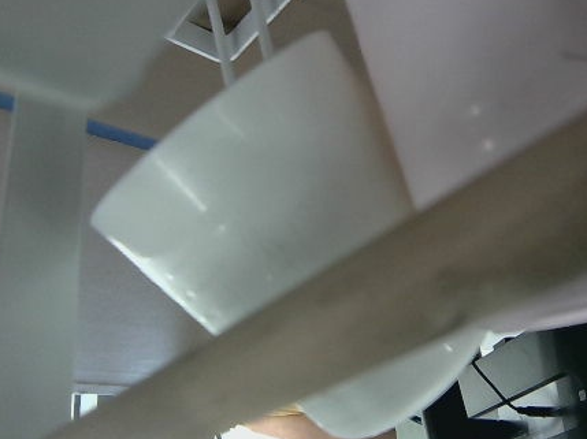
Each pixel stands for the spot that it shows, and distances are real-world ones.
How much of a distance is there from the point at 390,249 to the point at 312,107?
75mm

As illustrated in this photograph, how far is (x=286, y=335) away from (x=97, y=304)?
0.425m

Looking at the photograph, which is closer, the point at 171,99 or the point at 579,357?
the point at 171,99

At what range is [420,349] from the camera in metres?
0.068

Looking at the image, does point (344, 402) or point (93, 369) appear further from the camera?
point (93, 369)

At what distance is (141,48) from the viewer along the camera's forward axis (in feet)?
0.216

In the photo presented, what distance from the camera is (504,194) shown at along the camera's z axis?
55 mm

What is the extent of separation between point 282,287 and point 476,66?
0.202 ft

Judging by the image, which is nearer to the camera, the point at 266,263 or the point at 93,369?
the point at 266,263

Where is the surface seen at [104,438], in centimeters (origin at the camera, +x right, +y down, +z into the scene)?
(-2.9, 3.4, 10.4)

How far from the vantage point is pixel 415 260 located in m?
0.061

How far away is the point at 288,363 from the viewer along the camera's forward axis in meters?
0.075

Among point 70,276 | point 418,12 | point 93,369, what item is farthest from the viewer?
point 93,369

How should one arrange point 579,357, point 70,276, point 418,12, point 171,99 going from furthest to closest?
1. point 579,357
2. point 171,99
3. point 70,276
4. point 418,12

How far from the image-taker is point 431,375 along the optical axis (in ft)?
0.454

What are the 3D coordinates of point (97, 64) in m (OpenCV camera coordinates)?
(-0.020, -0.016, 0.066)

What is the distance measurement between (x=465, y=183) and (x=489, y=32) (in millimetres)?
55

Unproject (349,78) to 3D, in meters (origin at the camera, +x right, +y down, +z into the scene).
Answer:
(0.013, -0.032, 0.142)

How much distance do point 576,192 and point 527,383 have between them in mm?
558

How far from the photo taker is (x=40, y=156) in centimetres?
18.0

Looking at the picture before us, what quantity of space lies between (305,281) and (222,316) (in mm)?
75

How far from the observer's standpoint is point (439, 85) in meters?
0.112

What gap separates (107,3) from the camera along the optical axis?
2.48 inches
